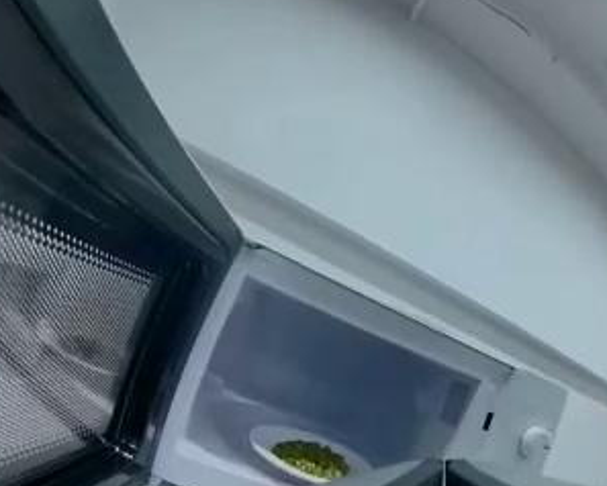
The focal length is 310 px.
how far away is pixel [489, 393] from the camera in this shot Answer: 27.8 cm
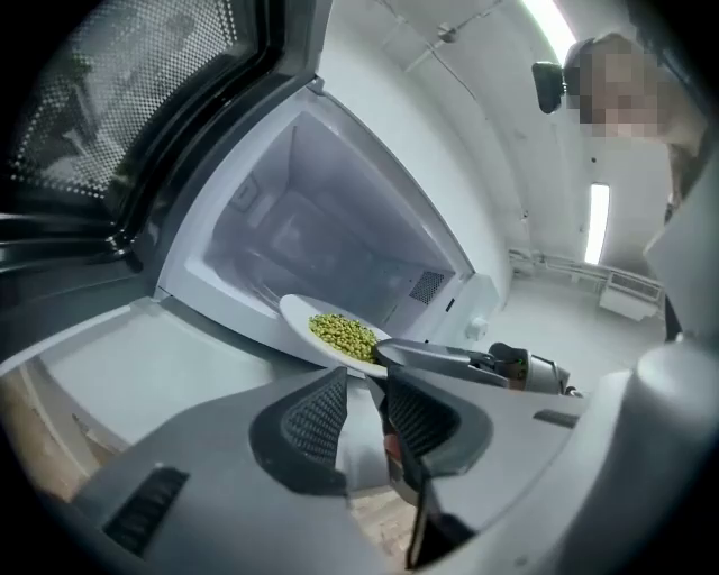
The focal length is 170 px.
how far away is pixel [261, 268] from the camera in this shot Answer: 32.2 cm
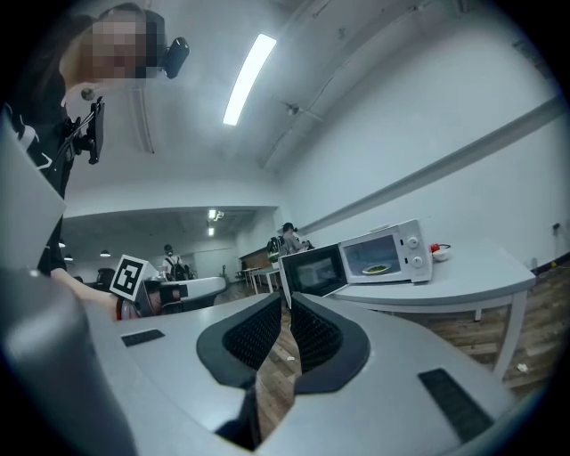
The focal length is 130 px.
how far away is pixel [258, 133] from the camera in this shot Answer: 219.9 cm
